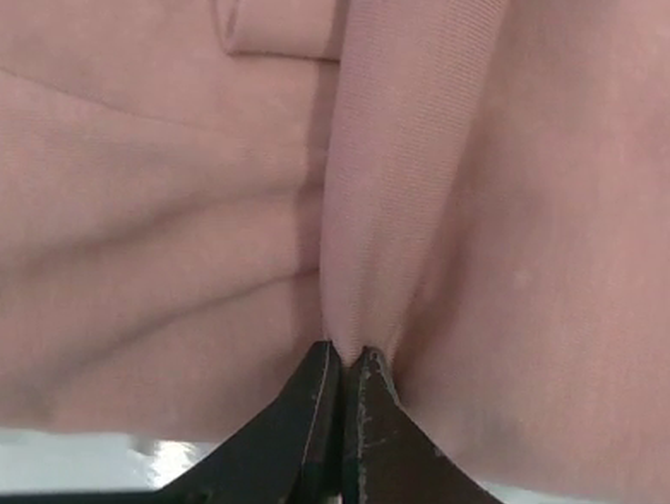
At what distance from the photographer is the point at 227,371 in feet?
0.458

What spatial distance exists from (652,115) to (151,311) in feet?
0.347

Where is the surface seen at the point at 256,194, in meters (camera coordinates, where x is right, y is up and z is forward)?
(-0.016, 0.012, 0.142)

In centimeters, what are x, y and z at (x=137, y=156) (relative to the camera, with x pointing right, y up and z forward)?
(-3.9, 1.9, 13.7)

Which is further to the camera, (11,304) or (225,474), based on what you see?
(11,304)

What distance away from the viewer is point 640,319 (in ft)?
0.396

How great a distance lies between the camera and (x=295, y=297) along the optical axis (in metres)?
0.142

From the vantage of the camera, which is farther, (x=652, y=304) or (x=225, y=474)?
(x=652, y=304)

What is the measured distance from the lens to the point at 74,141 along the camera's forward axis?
0.137m

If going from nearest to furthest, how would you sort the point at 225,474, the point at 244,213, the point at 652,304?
the point at 225,474 → the point at 652,304 → the point at 244,213

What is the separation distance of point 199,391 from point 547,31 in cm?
10.1

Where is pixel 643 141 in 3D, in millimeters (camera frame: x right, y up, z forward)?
(59, 21, 124)

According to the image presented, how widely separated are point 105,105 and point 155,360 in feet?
0.174

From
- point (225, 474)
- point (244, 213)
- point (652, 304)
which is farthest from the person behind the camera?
point (244, 213)

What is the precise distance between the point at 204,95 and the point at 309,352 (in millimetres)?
58

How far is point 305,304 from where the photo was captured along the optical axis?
142 millimetres

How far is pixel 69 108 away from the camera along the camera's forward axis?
13.8 cm

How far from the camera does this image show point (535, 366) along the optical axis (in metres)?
0.123

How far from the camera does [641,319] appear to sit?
121 mm

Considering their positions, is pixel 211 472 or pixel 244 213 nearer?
pixel 211 472

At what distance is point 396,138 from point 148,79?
55 millimetres

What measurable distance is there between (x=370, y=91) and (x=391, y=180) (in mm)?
17

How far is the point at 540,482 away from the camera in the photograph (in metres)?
0.124
